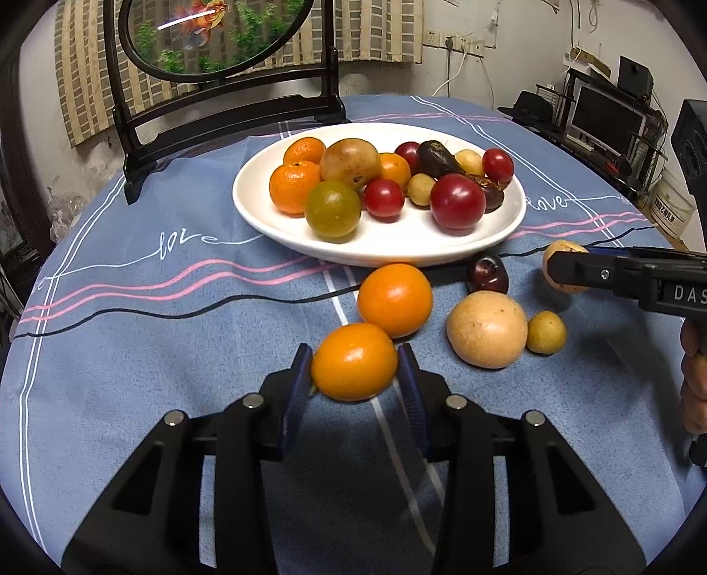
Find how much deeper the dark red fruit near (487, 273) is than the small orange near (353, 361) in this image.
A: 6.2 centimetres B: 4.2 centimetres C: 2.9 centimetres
B

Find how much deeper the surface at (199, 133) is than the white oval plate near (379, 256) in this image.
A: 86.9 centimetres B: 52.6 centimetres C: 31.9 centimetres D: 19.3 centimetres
D

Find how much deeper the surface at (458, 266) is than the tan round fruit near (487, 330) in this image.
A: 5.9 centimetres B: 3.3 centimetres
A

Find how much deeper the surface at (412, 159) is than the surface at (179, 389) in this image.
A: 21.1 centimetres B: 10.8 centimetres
B

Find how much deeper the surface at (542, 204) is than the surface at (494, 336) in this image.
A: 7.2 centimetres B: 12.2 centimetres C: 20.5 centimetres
B

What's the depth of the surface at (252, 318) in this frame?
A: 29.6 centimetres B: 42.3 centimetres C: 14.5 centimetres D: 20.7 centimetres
C

